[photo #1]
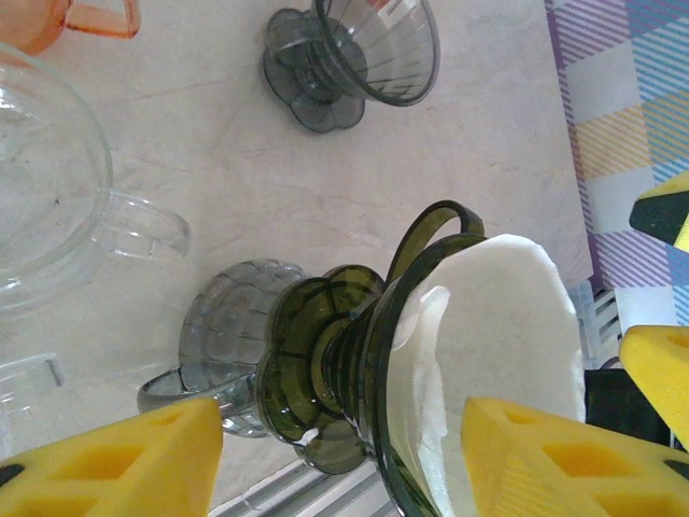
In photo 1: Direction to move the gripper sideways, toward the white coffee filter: right.
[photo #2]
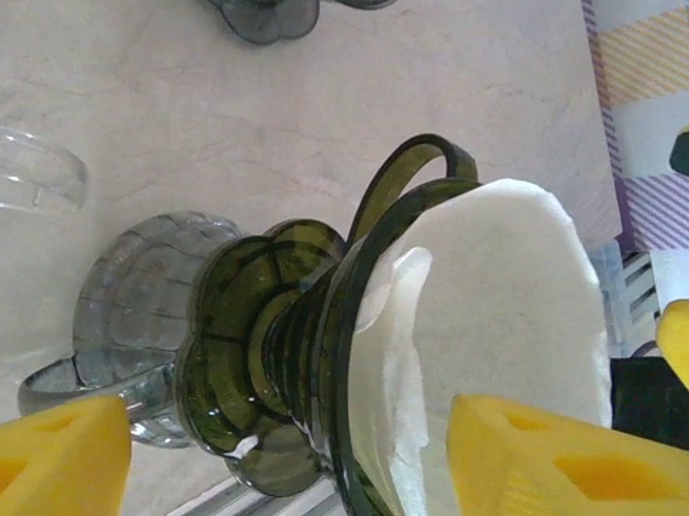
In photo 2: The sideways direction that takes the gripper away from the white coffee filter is left.
